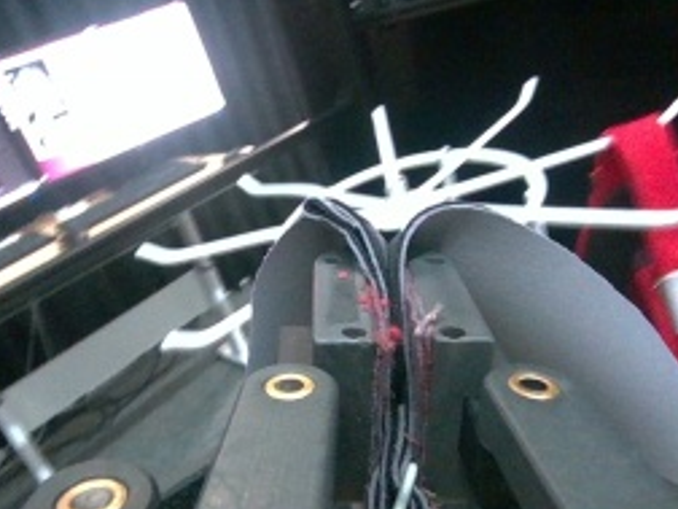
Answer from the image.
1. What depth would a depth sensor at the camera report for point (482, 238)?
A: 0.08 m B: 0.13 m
B
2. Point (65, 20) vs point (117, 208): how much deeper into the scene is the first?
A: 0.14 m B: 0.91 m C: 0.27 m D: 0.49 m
D
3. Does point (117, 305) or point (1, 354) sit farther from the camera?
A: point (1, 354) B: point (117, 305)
B
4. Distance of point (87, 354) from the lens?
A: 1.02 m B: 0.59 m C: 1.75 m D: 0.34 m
C
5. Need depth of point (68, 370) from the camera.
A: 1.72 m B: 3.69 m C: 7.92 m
A
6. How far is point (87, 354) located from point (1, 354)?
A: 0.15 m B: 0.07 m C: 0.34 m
C
